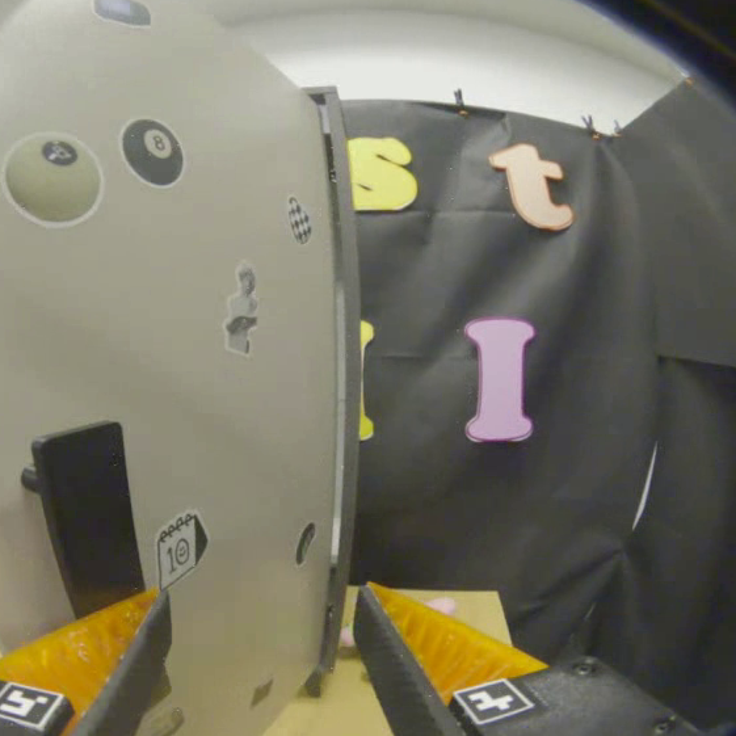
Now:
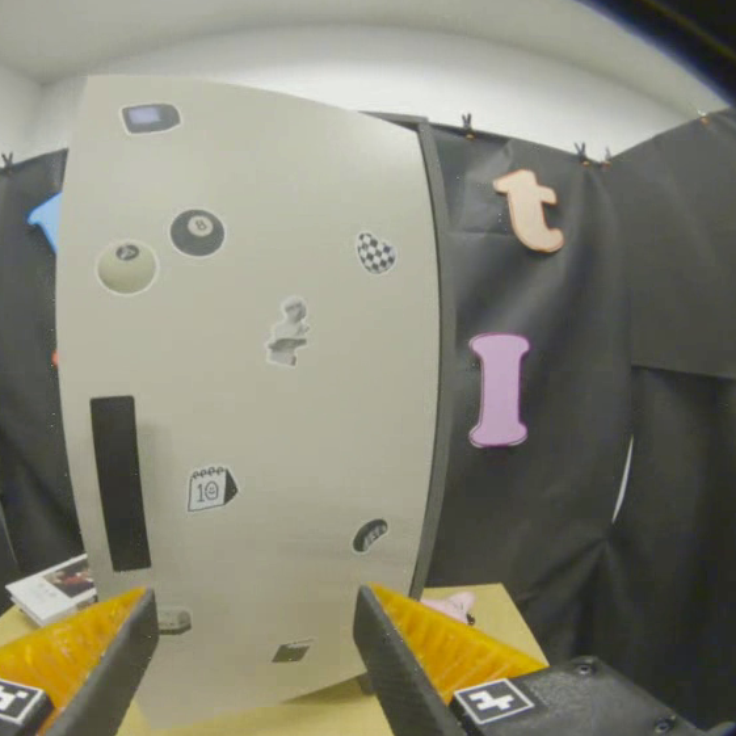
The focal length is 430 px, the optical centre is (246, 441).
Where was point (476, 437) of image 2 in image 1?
[474, 431]
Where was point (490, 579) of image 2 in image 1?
[484, 586]
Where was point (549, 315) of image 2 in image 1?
[558, 299]
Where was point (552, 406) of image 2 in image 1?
[565, 398]
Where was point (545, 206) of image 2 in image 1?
[549, 182]
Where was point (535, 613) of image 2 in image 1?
[541, 625]
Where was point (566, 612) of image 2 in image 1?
[575, 627]
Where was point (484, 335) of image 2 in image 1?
[482, 319]
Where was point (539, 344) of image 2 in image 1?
[547, 330]
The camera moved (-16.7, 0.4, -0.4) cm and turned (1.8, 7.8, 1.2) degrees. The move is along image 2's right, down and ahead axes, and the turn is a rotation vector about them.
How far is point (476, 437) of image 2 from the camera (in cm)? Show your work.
Same point in image 1: (474, 431)
Lens distortion: too large to triangulate
Estimated depth ≈ 94.1 cm
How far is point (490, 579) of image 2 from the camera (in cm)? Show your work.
Same point in image 1: (484, 586)
Lens distortion: too large to triangulate
Estimated depth ≈ 103.5 cm
